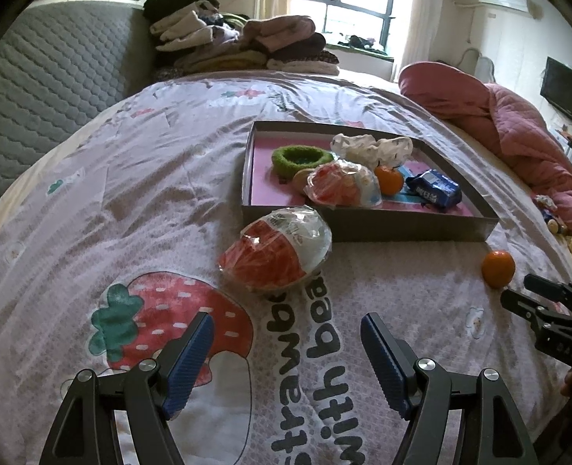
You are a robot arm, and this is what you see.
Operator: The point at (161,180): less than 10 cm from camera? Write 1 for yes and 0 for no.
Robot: 0
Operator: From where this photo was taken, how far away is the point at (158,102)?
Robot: 50.6 cm
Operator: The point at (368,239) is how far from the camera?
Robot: 20.6 cm
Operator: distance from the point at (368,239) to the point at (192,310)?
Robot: 15.5 cm
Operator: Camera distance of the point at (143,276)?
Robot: 15.7 cm
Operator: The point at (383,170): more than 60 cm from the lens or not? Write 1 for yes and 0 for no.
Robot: 0
